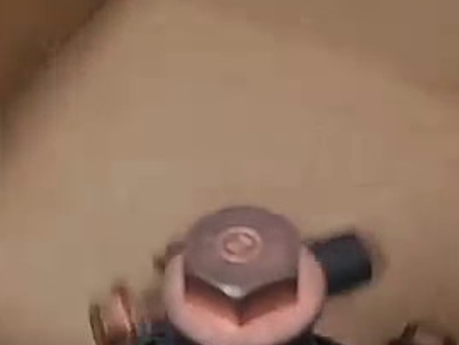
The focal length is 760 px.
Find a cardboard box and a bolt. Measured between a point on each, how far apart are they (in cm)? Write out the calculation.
Cardboard box: pixel (181, 36), depth ≈ 28.6 cm
Bolt: pixel (242, 252), depth ≈ 10.4 cm
Gap across the image ≈ 8.0 cm
Depth gap = 28.6 - 10.4 = 18.2 cm
Straight-line distance = √(gap across the image² + depth gap²) = √(8.0² + 18.2²) = 19.9 cm
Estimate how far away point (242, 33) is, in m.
0.29
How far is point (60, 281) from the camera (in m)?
0.24
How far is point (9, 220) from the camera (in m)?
0.24
